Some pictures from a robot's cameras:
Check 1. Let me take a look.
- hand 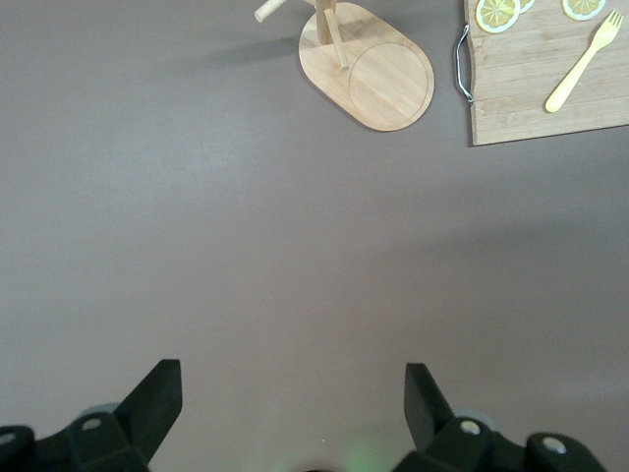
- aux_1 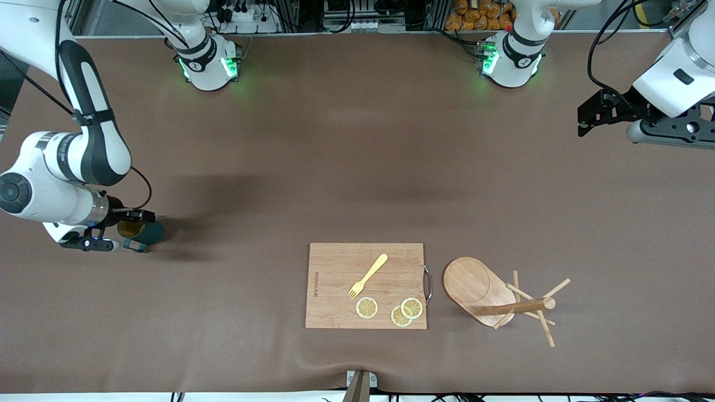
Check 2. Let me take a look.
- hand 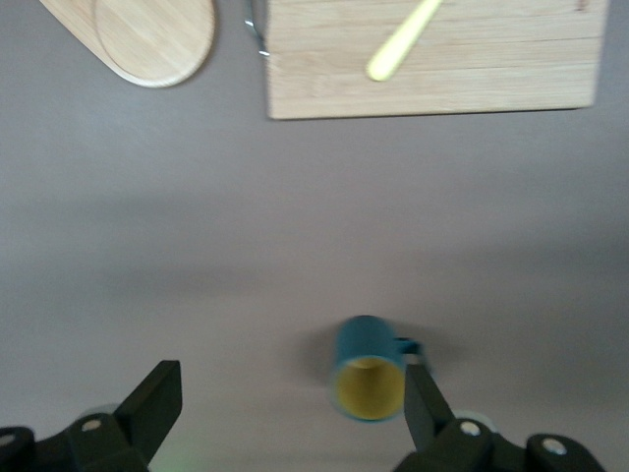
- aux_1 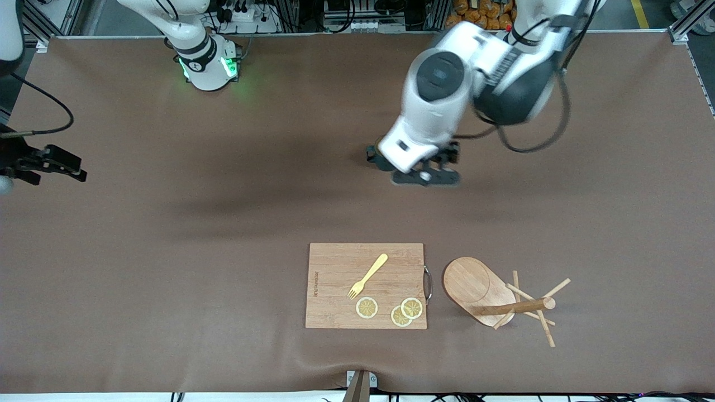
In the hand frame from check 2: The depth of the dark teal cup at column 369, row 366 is 18.9 in.
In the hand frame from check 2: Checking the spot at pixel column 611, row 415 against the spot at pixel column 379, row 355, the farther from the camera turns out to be the spot at pixel column 611, row 415.
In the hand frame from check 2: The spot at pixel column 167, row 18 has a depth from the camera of 15.5 in.
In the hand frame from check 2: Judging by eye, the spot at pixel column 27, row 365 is 20.7 in from the camera.
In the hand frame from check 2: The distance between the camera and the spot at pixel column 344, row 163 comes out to 16.9 in.
